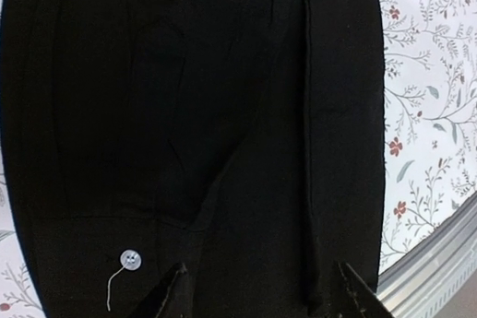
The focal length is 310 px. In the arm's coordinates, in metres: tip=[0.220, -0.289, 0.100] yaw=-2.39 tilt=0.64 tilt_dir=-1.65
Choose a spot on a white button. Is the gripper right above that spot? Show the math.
White button: pixel (130, 260)
Where the gripper would land: (191, 209)
Gap right in the image ≈ -0.037 m
Gap up in the image ≈ -0.026 m
Image right, in the arm's axes = (cos(yaw), sin(yaw)) = (cos(-2.39), sin(-2.39)) = (-0.731, -0.683)
Image up, in the arm's axes = (-sin(yaw), cos(yaw)) = (0.683, -0.731)
Move = gap right × image right + gap up × image up = -0.037 × (-0.731, -0.683) + (-0.026) × (0.683, -0.731) = (0.009, 0.044) m
Goal = tip + move = (0.220, -0.289) + (0.009, 0.044) = (0.229, -0.245) m
Length of the move = √(0.009² + 0.044²) = 0.045 m
Lined up (within 0.02 m)? 0.045 ≥ 0.02, so no
